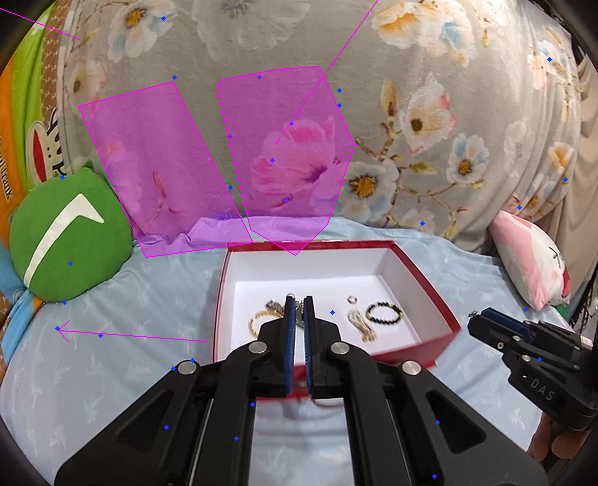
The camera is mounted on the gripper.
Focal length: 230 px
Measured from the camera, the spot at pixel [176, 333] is 31.3 cm away.
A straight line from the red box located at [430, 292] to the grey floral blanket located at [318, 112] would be 38.4 cm long.
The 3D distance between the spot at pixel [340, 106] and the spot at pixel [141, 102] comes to 40.4 cm.
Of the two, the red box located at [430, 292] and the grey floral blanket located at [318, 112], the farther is the grey floral blanket.
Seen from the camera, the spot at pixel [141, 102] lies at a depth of 31.5 cm.
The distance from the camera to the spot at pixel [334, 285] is 45.2 cm.
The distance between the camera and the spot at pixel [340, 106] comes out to 38.9 cm.
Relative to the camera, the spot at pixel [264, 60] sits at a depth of 31.5 cm.
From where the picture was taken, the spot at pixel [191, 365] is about 6.5 cm away.
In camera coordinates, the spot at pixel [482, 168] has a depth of 48.1 cm.
